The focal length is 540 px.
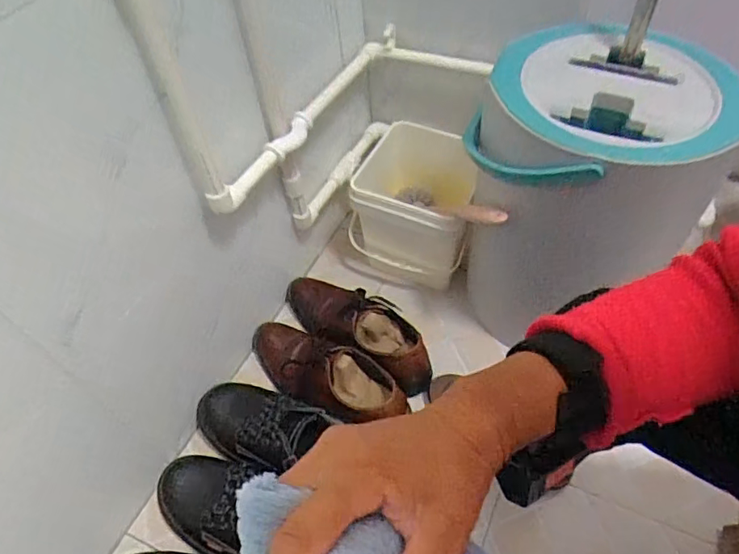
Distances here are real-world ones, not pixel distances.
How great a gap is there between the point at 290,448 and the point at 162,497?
0.185 m

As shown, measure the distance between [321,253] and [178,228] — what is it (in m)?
0.381

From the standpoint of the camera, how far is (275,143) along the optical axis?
2.381 ft

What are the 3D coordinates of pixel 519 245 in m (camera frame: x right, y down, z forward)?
(0.198, -0.042, 0.705)

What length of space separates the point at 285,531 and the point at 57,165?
59.3 cm

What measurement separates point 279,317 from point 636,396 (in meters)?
0.676

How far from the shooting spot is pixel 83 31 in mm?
520

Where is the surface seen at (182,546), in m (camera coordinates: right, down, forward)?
(-0.244, 0.352, 0.723)

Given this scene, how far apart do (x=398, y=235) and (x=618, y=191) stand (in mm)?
363

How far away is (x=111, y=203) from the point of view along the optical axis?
686mm

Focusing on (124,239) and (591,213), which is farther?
(124,239)

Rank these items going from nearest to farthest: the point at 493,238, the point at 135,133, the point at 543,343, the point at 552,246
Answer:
the point at 543,343 < the point at 135,133 < the point at 552,246 < the point at 493,238

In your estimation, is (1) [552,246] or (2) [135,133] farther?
(1) [552,246]

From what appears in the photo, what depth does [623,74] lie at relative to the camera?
0.640m

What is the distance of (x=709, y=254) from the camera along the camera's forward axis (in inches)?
13.02

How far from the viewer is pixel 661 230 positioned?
650mm

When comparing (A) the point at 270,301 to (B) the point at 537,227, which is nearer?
(B) the point at 537,227

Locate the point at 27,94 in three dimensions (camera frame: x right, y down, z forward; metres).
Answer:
(-0.359, -0.191, 0.589)

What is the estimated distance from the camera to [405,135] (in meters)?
0.916

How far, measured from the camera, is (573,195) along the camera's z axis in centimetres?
58.4

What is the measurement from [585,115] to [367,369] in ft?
1.469

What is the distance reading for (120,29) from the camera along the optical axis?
50.2 centimetres

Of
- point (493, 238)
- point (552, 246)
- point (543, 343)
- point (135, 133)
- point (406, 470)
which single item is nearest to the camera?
point (406, 470)
